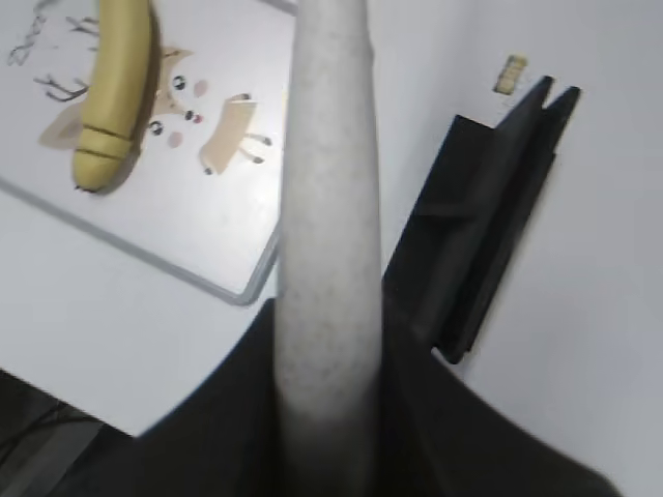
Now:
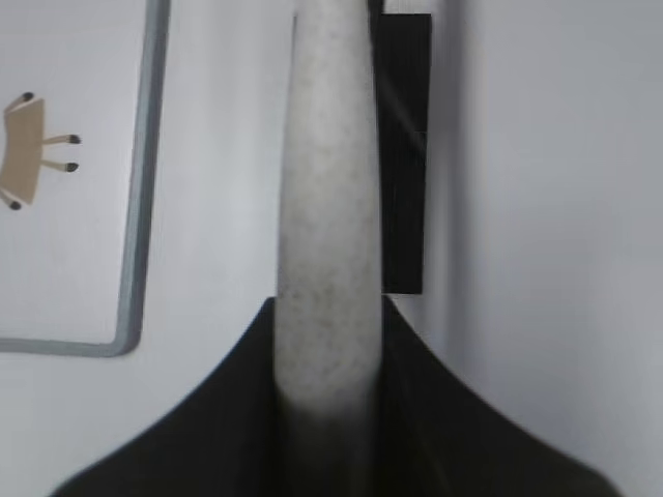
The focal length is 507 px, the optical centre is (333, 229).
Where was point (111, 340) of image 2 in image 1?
[241, 292]
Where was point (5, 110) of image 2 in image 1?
[227, 99]
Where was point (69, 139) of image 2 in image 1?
[264, 139]
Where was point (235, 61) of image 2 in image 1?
[403, 128]
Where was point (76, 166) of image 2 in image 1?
[261, 161]
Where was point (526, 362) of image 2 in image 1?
[530, 429]
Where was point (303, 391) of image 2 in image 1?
moved
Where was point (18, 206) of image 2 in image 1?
[210, 172]
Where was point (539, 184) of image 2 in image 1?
[591, 305]
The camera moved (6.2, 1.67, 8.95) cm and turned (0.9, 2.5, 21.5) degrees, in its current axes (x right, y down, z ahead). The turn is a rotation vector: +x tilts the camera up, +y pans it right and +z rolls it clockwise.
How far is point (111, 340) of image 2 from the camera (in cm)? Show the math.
In image 1: (241, 292)
Lens distortion: small
Without the rotation = (241, 292) rotated by (-0.9, -2.5, -21.5) degrees = (250, 334)
Parallax in x = 250 - 111 = 139 px
Pixels from centre = 250 - 333 = -83 px
Depth = (focal length * move right - pixels from centre * move ahead) / parallax = (507 * 6.2 - (-83) * 8.95) / 139 = (3143.4 - (-742.85)) / 139 = 3886.25 / 139 = 28.0 cm
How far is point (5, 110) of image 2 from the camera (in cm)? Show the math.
In image 1: (227, 99)
Lens distortion: small
Without the rotation = (227, 99) rotated by (-0.9, -2.5, -21.5) degrees = (165, 158)
Parallax in x = 165 - 5 = 160 px
Pixels from centre = 165 - 333 = -168 px
Depth = (focal length * move right - pixels from centre * move ahead) / parallax = (507 * 6.2 - (-168) * 8.95) / 160 = (3143.4 - (-1503.6)) / 160 = 4647 / 160 = 29.0 cm
